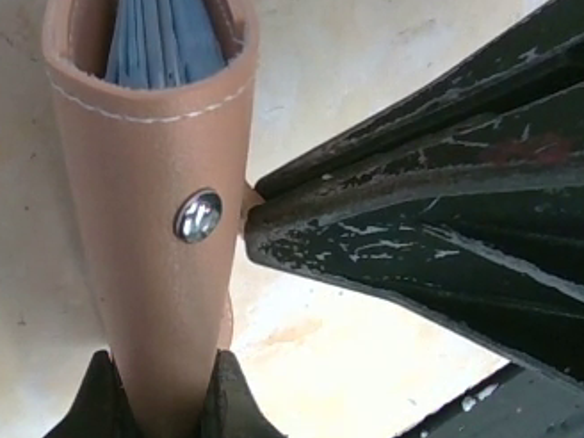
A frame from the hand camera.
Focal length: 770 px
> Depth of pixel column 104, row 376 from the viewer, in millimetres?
123mm
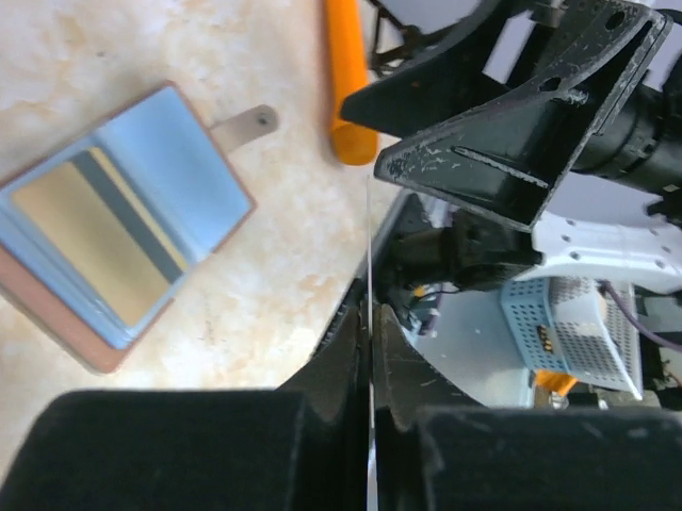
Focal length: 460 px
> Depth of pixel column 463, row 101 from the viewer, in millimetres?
270mm
